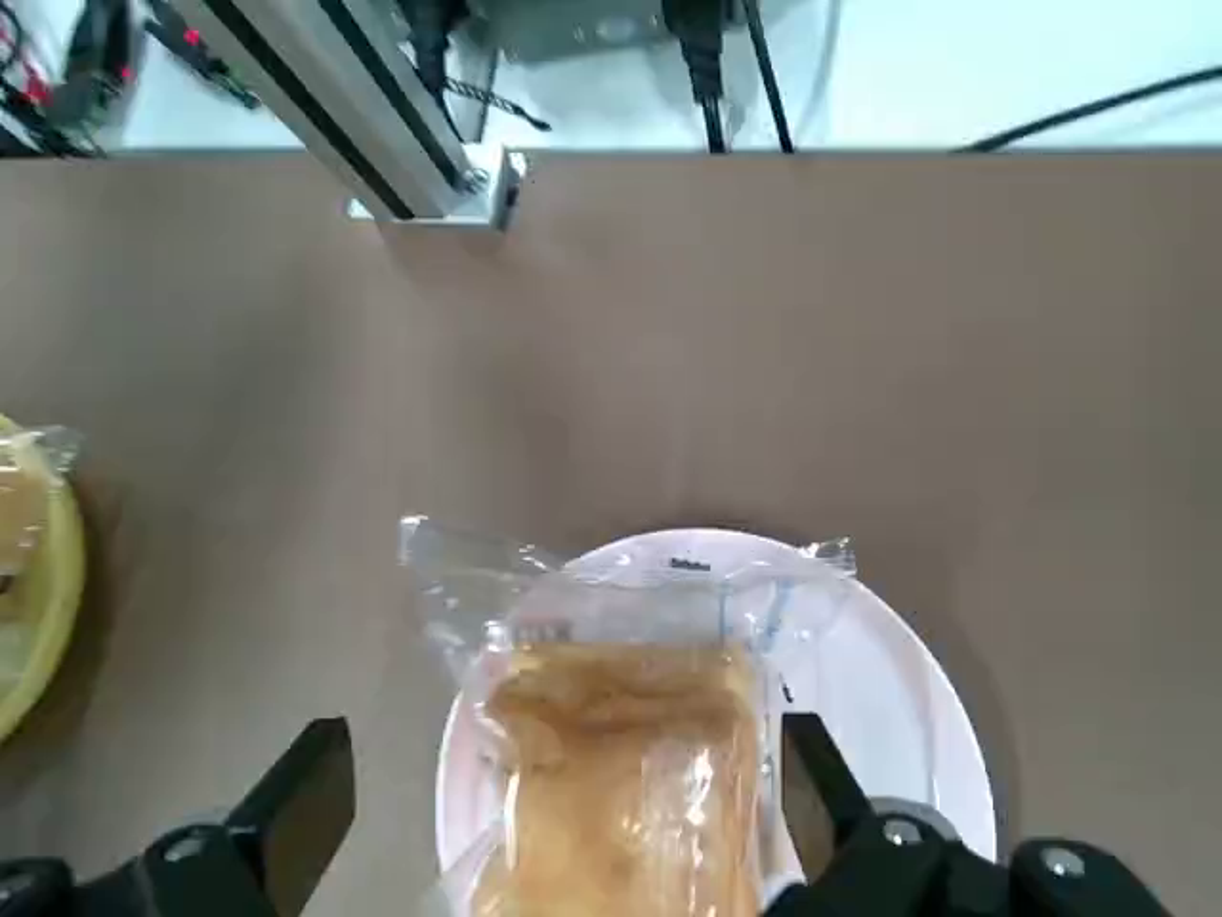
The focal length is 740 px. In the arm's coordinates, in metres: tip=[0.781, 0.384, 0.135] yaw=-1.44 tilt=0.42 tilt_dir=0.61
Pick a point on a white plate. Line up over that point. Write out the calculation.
White plate: at (884, 698)
Spot straight below the gripper: (636, 699)
Gap right in the image ~ 0.079 m
Gap up in the image ~ -0.001 m
Image right, in the arm's axes = (cos(yaw), sin(yaw)) = (cos(-1.44), sin(-1.44)) = (0.130, -0.991)
Image up, in the arm's axes = (-sin(yaw), cos(yaw)) = (0.991, 0.130)
Move = gap right * image right + gap up * image up = 0.079 * (0.130, -0.991) + (-0.001) * (0.991, 0.130) = (0.009, -0.078) m
Goal = tip + move = (0.781, 0.384) + (0.009, -0.078) = (0.790, 0.306) m
Length of the move = sqrt(0.009**2 + (-0.078)**2) = 0.079 m
Lined up already (within 0.02 m)? 0.079 >= 0.02, so no
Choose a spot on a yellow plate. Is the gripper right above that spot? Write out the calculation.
Yellow plate: at (41, 606)
Spot straight below the gripper: (636, 699)
Gap right in the image ~ -0.274 m
Gap up in the image ~ 0.034 m
Image right, in the arm's axes = (cos(yaw), sin(yaw)) = (cos(-1.44), sin(-1.44)) = (0.130, -0.991)
Image up, in the arm's axes = (-sin(yaw), cos(yaw)) = (0.991, 0.130)
Move = gap right * image right + gap up * image up = -0.274 * (0.130, -0.991) + 0.034 * (0.991, 0.130) = (-0.002, 0.276) m
Goal = tip + move = (0.781, 0.384) + (-0.002, 0.276) = (0.779, 0.660) m
Length of the move = sqrt((-0.002)**2 + 0.276**2) = 0.276 m
Lined up (within 0.02 m)? 0.276 >= 0.02, so no
